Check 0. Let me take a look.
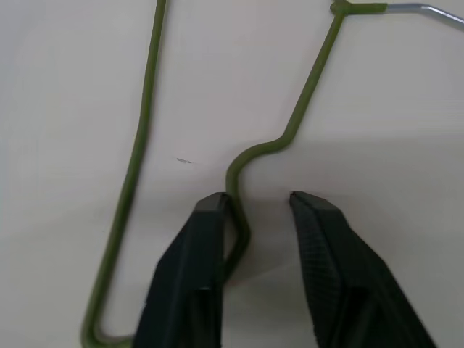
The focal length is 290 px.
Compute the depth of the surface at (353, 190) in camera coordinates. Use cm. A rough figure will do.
10 centimeters
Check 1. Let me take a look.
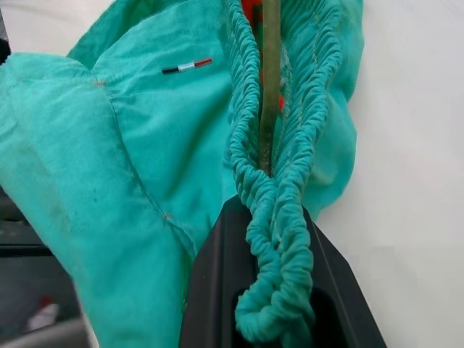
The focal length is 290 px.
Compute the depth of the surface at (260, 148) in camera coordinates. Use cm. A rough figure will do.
9 centimeters
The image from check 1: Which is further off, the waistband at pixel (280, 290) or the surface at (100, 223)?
the surface at (100, 223)
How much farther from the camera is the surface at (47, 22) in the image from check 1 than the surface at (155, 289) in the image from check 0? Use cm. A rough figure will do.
17 centimeters
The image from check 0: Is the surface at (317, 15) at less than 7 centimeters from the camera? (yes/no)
no
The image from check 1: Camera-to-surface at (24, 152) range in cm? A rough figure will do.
13 centimeters
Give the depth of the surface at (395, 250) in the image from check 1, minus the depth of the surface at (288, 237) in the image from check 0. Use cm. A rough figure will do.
7 centimeters
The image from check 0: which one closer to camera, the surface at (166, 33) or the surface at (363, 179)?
the surface at (363, 179)
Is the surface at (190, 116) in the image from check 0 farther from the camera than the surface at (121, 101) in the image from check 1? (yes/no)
no
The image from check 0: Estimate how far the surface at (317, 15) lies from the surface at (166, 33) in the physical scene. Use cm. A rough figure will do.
7 centimeters
